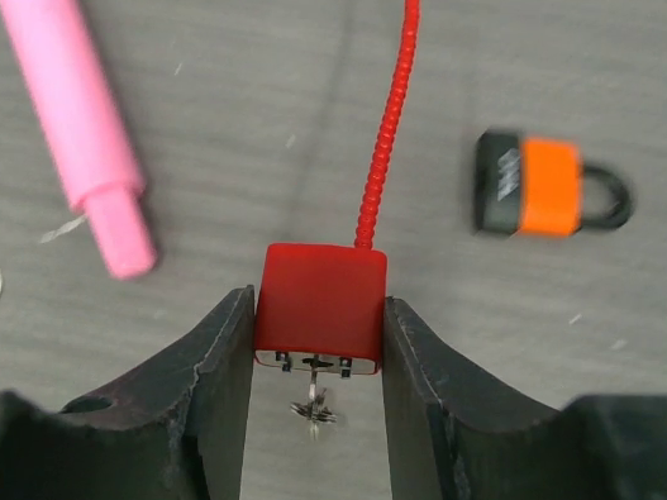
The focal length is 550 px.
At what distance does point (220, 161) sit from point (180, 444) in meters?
0.21

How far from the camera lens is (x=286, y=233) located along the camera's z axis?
0.830 feet

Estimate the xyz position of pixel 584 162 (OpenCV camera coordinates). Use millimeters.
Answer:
(117, -41, 255)

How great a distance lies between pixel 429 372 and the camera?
91mm

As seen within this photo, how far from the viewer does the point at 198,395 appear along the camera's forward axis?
0.266 feet

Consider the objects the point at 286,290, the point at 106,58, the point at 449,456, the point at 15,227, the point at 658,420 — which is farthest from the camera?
the point at 106,58

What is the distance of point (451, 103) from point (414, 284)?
0.09 m

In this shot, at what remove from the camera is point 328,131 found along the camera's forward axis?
10.43 inches

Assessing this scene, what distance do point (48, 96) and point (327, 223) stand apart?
0.13 meters

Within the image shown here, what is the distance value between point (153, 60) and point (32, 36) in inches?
2.16

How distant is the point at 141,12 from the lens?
280mm

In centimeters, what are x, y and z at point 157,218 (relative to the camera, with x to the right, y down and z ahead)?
(-8.2, -1.5, 25.4)

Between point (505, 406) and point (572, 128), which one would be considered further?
point (572, 128)

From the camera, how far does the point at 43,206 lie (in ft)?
0.84

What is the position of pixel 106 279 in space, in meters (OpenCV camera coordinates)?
(-0.103, 0.013, 0.247)

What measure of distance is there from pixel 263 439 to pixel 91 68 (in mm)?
181

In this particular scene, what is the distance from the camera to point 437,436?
71 millimetres

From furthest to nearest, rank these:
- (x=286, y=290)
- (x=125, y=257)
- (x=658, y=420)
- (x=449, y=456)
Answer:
(x=125, y=257)
(x=286, y=290)
(x=449, y=456)
(x=658, y=420)

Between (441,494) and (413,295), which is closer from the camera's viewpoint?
(441,494)

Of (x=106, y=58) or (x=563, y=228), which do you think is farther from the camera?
(x=106, y=58)

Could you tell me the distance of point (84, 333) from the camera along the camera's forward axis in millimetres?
242

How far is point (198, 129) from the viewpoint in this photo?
26.5 cm

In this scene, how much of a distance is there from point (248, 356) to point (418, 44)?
21.3cm
